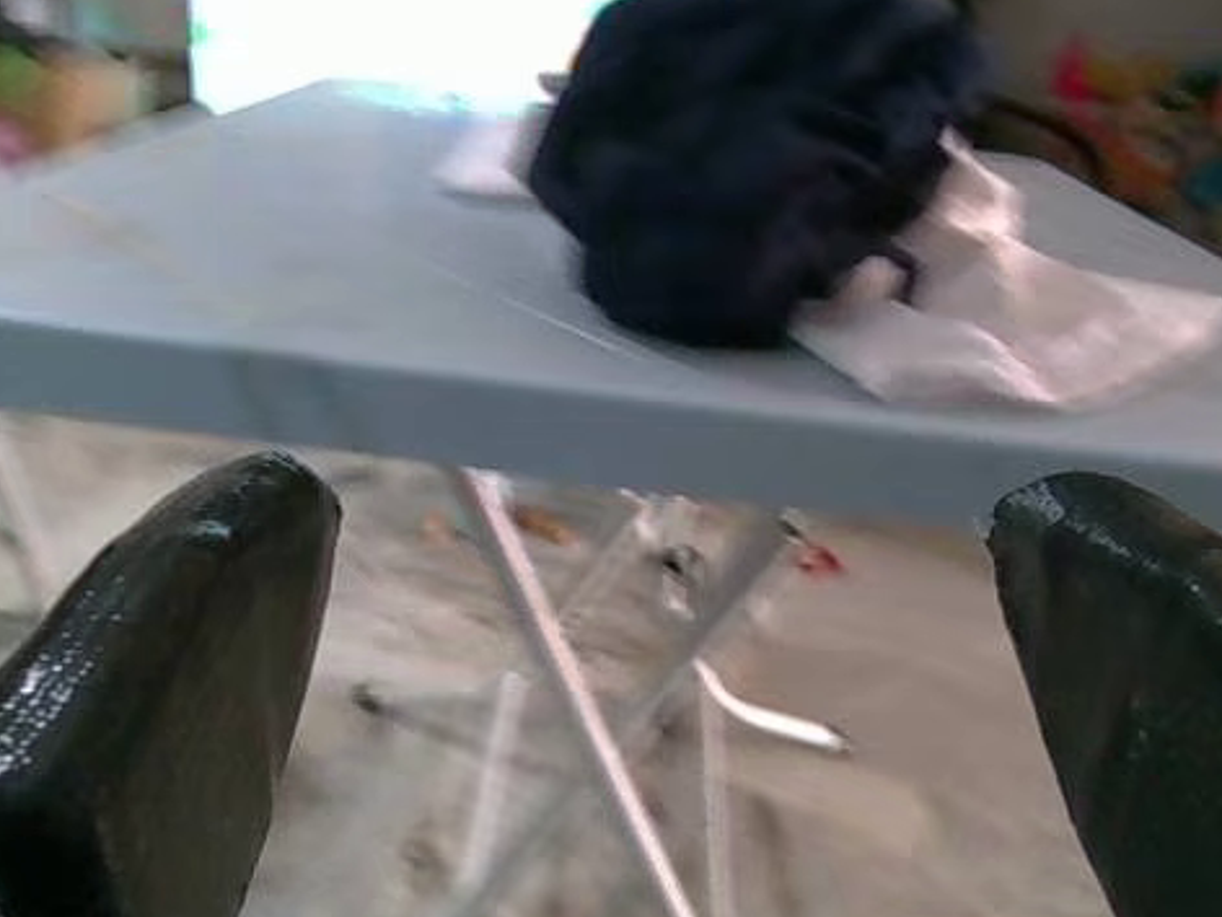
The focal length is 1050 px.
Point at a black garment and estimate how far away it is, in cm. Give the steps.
Pixel: (739, 148)
Edges: (574, 69), (907, 224)
Size in the image = √((907 - 574)² + (224 - 69)²) = 367 px
Physical size ≈ 15.2 cm
Depth = focal length · physical size / size in the image = 1050 · 15.2 / 367 = 43.5 cm
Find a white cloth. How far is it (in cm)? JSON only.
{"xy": [1008, 322], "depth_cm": 39.5}
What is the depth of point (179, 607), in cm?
6.9
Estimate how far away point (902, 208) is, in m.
0.431
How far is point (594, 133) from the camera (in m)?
0.432
